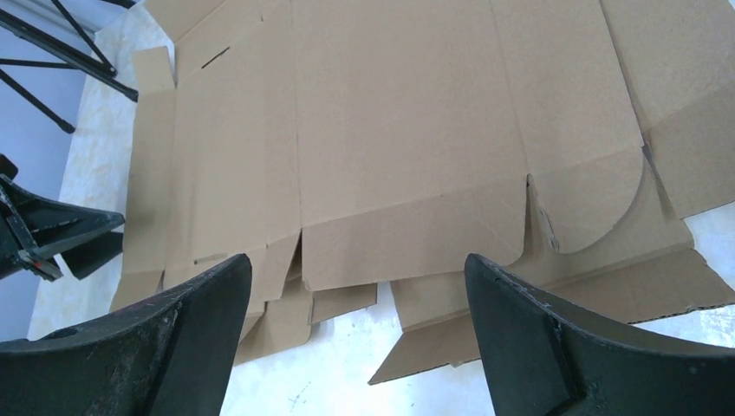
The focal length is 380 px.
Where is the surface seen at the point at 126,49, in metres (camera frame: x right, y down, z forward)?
(-0.432, -0.288, 0.664)

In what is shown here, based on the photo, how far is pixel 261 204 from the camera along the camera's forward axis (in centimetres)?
38.4

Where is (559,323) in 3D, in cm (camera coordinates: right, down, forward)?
(4.2, 2.5, 8.1)

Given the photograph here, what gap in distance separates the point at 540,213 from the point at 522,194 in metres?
0.017

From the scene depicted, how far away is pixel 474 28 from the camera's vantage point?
11.19 inches

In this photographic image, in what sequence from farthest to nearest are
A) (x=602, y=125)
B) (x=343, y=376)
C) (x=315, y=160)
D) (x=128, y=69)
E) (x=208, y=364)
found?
1. (x=128, y=69)
2. (x=315, y=160)
3. (x=343, y=376)
4. (x=602, y=125)
5. (x=208, y=364)

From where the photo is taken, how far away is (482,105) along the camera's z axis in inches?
10.65

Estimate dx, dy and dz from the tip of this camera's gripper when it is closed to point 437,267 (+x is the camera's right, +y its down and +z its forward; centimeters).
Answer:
(5.0, 1.7, 10.0)

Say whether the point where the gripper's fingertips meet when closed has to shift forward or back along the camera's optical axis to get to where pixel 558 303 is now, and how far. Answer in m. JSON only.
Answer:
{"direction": "back", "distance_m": 0.054}

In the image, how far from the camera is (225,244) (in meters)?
0.400

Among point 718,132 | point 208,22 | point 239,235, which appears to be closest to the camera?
point 718,132

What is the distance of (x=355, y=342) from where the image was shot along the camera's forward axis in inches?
11.55

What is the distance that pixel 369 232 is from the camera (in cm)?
28.5

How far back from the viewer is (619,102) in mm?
219

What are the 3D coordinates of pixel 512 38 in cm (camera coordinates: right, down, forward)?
(10.4, -12.3, 26.6)

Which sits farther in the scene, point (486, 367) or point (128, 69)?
point (128, 69)

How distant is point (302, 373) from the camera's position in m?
0.314

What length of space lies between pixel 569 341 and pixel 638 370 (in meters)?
0.019

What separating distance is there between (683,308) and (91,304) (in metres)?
0.660

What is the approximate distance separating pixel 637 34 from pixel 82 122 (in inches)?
33.81

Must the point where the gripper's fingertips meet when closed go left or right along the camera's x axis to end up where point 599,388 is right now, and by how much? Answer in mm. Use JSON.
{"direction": "right", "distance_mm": 44}

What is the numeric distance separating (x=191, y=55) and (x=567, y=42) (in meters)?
0.474

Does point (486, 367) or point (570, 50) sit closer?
point (486, 367)

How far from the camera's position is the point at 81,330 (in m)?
0.075

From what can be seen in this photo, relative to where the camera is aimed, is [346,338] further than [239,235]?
No

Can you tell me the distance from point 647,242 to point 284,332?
0.270m

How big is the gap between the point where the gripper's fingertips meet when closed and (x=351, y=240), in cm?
13.9
